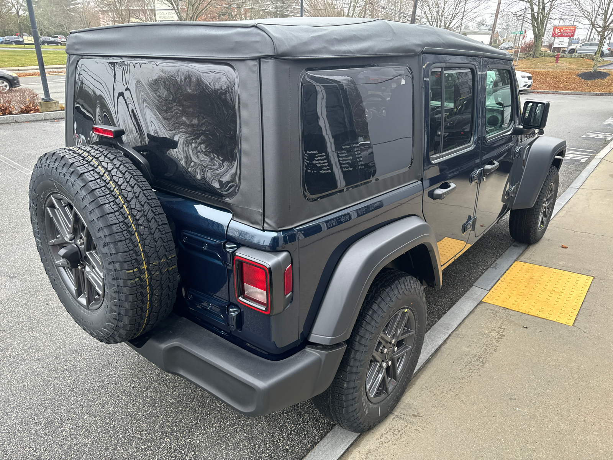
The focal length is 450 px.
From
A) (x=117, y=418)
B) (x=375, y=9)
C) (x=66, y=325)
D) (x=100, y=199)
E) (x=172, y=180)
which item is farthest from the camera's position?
(x=375, y=9)

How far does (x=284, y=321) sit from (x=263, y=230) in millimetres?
389

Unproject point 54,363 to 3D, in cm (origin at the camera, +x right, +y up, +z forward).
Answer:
(-165, -87, 293)

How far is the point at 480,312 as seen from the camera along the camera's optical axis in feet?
11.7

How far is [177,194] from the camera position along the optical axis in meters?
2.09

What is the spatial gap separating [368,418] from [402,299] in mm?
649

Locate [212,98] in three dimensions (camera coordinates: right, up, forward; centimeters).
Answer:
(-38, 53, 180)

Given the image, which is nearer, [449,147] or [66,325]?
[449,147]

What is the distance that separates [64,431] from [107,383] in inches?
15.0

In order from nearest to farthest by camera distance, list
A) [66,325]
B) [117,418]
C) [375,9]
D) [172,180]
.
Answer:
[172,180] → [117,418] → [66,325] → [375,9]

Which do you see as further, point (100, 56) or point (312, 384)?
point (100, 56)

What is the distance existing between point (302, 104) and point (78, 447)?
207 centimetres

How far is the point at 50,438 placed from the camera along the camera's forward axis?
7.79ft

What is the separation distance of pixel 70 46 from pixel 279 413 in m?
2.38

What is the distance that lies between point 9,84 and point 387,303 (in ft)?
53.7

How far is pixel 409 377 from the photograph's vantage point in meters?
2.62

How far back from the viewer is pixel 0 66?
85.2 ft

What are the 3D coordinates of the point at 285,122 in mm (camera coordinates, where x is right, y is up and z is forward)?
(-77, 400, 1663)

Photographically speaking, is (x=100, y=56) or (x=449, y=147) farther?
(x=449, y=147)

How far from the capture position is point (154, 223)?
1.85m

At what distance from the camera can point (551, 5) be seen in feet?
104

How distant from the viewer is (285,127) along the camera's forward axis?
1665 mm

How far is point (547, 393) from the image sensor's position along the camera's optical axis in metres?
2.69
